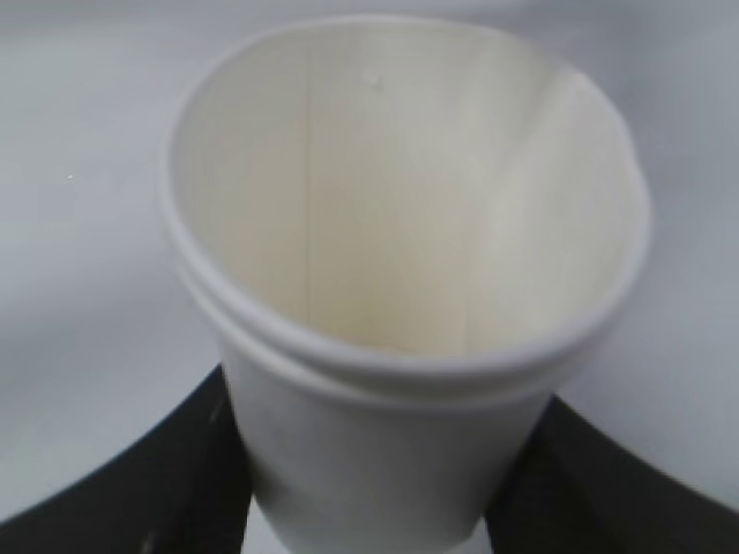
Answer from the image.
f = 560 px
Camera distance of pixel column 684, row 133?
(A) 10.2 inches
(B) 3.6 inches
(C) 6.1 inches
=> A
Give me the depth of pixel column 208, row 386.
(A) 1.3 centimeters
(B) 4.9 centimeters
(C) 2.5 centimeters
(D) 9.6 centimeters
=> D
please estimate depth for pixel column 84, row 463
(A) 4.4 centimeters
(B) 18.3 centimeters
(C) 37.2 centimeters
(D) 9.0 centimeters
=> B
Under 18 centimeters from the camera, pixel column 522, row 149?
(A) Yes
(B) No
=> A
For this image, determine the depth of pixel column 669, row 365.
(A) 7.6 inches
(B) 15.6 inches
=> A
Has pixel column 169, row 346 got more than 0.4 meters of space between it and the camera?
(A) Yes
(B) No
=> B
